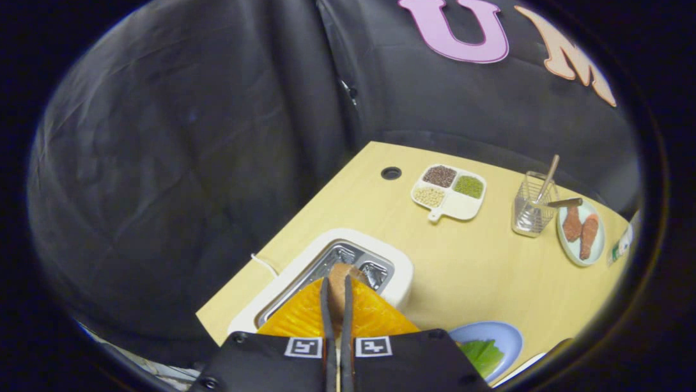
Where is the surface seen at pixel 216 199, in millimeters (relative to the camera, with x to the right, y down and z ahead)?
(-340, 10, 470)

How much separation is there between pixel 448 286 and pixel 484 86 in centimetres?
61.2

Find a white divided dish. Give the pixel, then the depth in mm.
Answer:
[449,192], 422 mm

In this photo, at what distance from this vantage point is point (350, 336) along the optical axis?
74 mm

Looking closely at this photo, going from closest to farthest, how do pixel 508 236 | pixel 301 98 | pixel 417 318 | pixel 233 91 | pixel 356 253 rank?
pixel 356 253 < pixel 417 318 < pixel 508 236 < pixel 233 91 < pixel 301 98

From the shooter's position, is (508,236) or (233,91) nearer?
(508,236)

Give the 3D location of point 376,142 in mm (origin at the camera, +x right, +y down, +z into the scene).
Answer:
(96, -206, 686)

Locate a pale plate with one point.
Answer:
[580,234]

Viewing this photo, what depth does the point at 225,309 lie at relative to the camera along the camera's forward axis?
12.54 inches

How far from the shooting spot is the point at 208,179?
44.1cm

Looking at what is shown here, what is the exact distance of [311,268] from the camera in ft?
0.657

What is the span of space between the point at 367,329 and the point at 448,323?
0.890 feet

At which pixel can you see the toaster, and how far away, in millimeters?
(399, 274), 169 millimeters

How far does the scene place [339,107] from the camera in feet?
2.367

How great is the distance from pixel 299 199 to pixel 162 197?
1.420ft

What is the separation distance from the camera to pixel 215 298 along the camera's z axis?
34.1 centimetres

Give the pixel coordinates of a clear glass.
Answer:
[532, 208]

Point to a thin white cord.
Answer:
(264, 263)

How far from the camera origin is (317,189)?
75.1 cm

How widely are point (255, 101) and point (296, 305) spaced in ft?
1.909

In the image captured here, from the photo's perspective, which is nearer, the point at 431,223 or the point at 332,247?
the point at 332,247

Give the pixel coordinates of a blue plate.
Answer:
[503, 339]

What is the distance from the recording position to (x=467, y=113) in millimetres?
544
